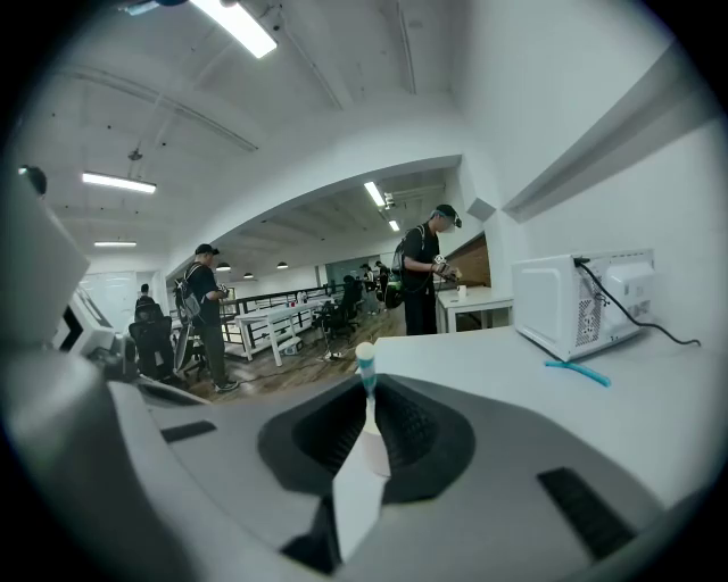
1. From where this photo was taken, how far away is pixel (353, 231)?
450.3cm
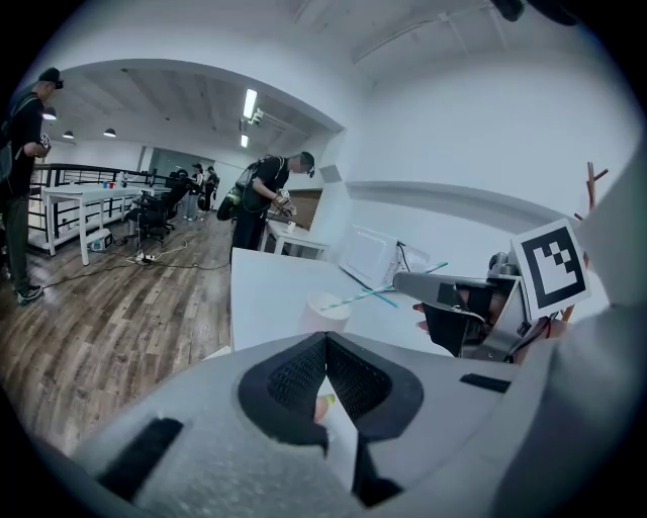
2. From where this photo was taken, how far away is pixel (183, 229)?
258.2cm
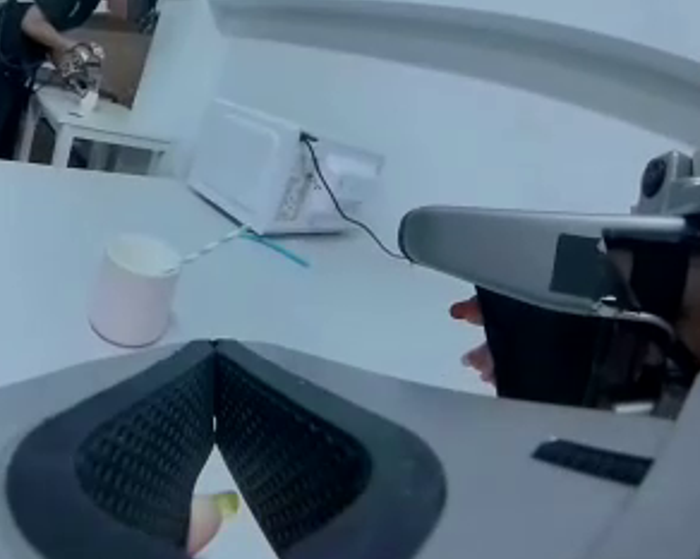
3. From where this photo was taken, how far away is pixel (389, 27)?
113.5cm
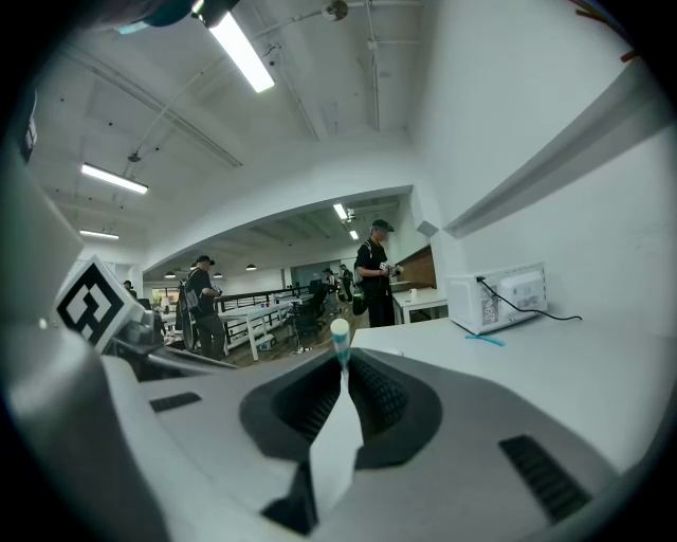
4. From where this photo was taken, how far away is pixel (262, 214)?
220.6cm
